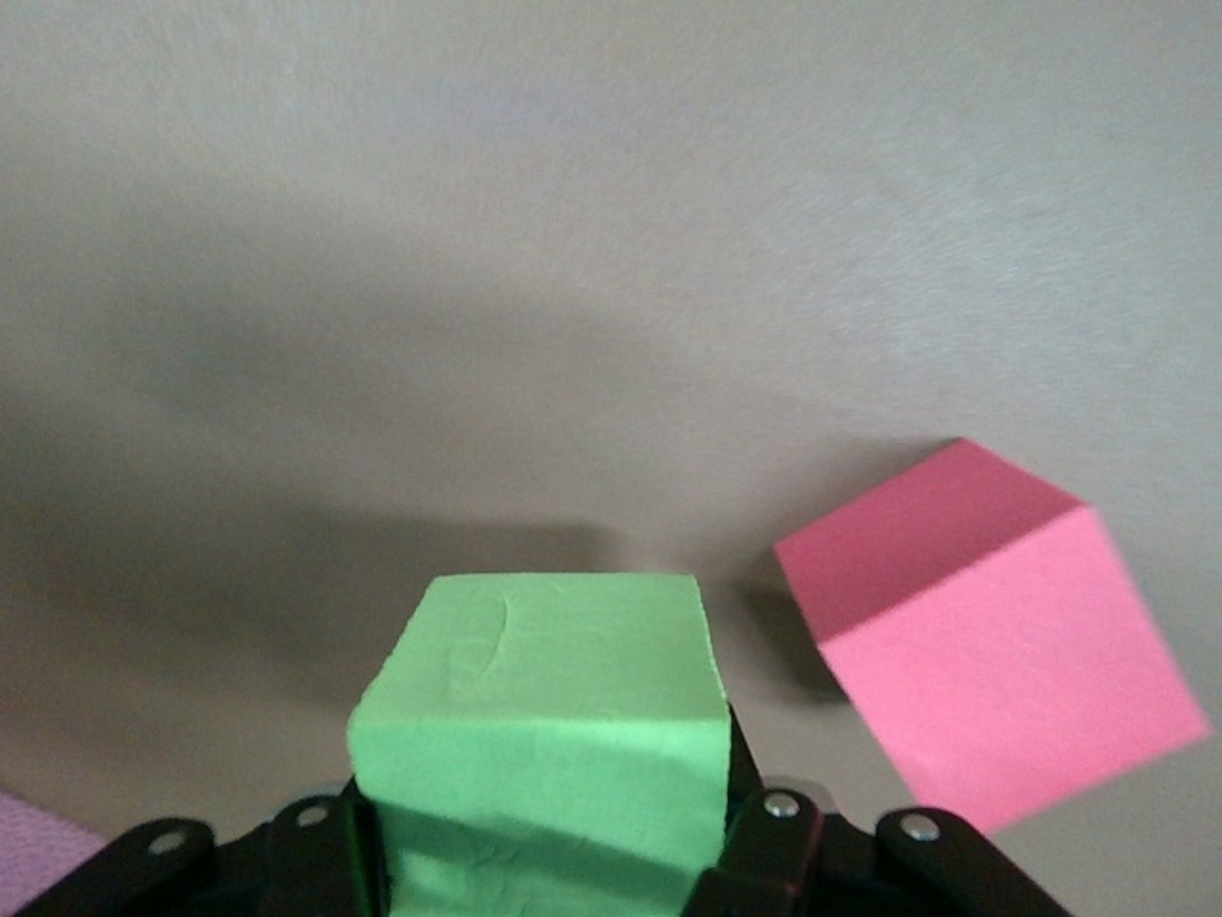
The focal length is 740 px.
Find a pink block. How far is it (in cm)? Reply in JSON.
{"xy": [974, 610], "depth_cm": 14.8}
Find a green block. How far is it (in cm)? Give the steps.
Position in the image: (541, 726)
Edge pixels: (350, 745), (728, 745)
Span in the image = 728 − 350 = 378 px
Physical span ≈ 5.8 cm
Depth = focal length × physical span ÷ span in the image = 740 × 5.8 ÷ 378 = 11.4 cm
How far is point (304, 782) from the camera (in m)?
0.230
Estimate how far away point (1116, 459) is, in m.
0.199
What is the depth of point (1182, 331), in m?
0.190
